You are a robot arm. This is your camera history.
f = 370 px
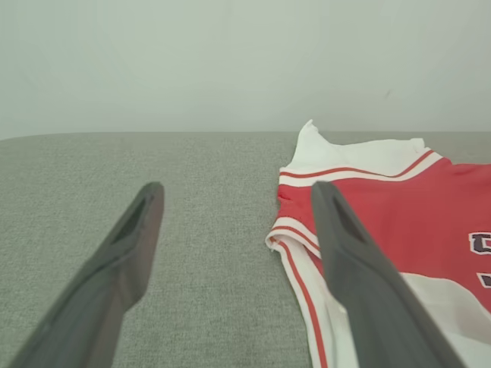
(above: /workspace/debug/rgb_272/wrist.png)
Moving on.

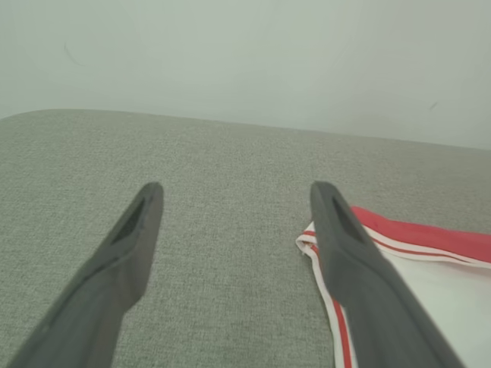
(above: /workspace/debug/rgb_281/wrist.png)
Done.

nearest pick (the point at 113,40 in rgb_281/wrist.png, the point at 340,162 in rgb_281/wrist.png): point at 340,162 in rgb_281/wrist.png
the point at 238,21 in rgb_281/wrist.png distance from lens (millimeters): 540
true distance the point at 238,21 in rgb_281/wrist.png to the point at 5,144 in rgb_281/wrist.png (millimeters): 356
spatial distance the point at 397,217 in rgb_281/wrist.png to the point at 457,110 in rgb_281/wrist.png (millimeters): 407
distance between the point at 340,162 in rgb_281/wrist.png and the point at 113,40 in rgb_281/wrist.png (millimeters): 410
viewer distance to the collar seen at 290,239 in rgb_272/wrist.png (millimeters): 260
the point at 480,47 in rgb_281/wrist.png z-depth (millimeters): 544
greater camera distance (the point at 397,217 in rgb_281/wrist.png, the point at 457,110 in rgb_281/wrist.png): point at 457,110 in rgb_281/wrist.png
